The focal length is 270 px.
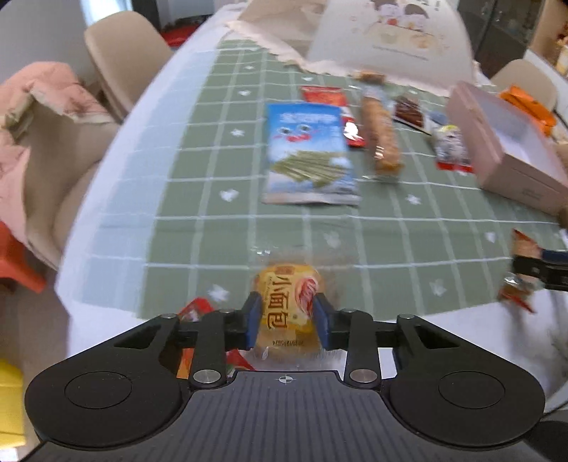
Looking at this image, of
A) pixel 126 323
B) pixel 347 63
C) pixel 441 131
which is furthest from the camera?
pixel 347 63

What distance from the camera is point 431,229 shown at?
0.798ft

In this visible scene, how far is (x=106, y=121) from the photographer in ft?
2.203

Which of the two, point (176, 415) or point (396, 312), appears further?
point (396, 312)

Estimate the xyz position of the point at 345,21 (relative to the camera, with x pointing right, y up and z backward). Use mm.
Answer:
(110, 383, -356)

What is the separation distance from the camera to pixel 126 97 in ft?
2.228

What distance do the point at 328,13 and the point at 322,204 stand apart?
1.258 feet

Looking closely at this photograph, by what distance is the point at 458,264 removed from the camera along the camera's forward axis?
22.4 cm

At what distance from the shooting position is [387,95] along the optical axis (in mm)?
368

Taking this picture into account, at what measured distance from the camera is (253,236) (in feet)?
0.759

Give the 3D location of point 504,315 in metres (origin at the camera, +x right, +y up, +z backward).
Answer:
(0.228, -0.085, -0.195)

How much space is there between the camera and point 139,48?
0.687 metres

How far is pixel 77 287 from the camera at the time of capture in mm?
198

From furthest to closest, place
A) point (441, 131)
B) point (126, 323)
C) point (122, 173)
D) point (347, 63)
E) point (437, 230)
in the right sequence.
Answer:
1. point (347, 63)
2. point (441, 131)
3. point (122, 173)
4. point (437, 230)
5. point (126, 323)

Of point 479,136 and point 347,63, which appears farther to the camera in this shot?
point 347,63

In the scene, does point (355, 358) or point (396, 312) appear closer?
point (355, 358)

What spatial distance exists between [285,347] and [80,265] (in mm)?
225

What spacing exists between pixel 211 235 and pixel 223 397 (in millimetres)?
188

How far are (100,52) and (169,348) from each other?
94.0cm

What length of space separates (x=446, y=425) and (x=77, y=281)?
29.0cm

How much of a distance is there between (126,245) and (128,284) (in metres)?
0.040

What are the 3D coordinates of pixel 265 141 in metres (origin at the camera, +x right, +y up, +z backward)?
(-0.023, 0.108, -0.294)

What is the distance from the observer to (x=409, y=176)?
279 millimetres
